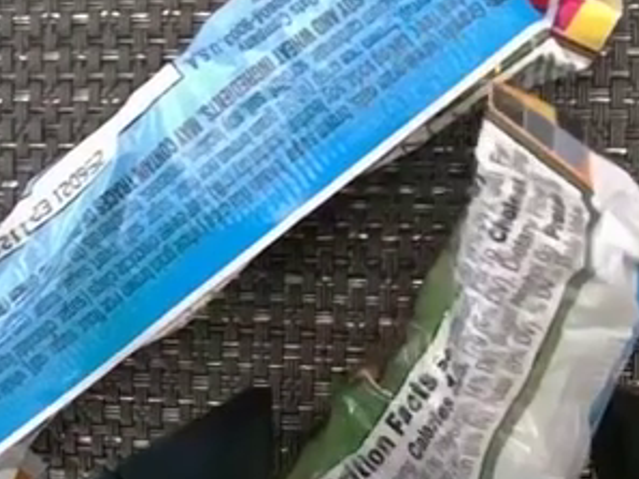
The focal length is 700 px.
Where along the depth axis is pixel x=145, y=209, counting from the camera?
99 mm
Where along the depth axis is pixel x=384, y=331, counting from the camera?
110 mm
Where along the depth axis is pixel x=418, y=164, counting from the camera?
110 mm
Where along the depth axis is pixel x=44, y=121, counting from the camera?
118 mm
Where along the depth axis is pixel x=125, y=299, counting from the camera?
98 mm
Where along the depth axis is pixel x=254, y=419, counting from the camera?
92 mm
